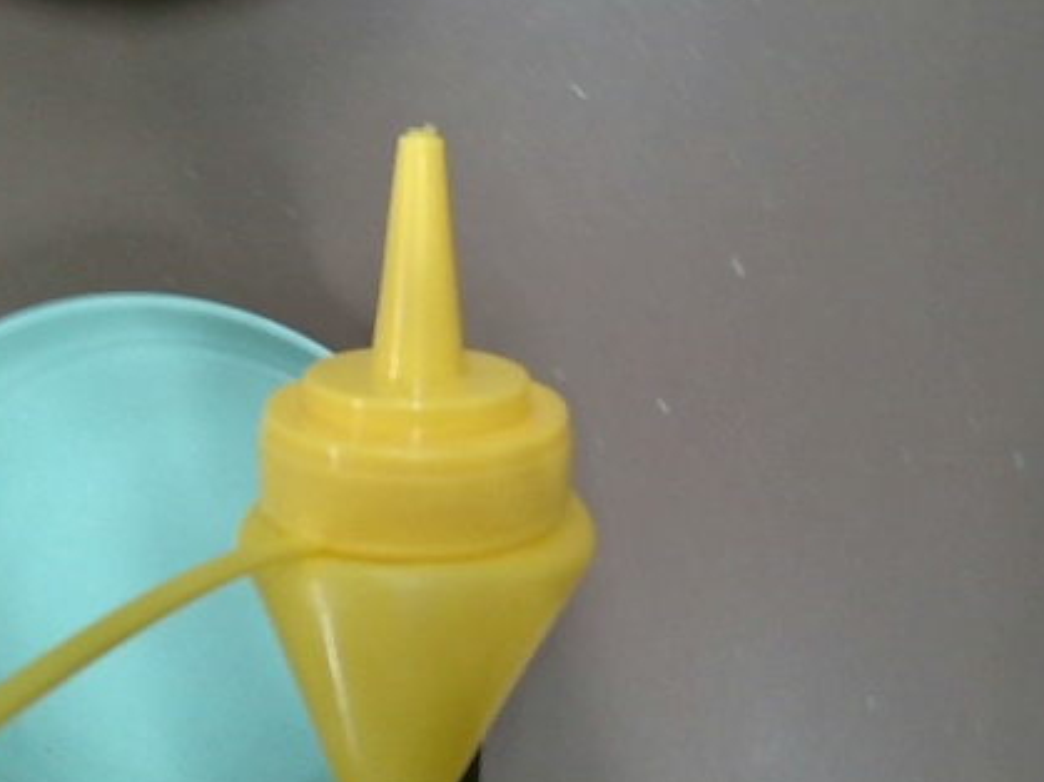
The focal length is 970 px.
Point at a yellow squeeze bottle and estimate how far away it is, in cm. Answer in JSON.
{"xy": [417, 449], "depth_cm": 10.6}
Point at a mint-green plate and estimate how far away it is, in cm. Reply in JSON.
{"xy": [63, 461], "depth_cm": 29.0}
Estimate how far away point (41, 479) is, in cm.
29.1
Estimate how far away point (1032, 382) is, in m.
0.293
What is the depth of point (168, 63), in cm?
27.5
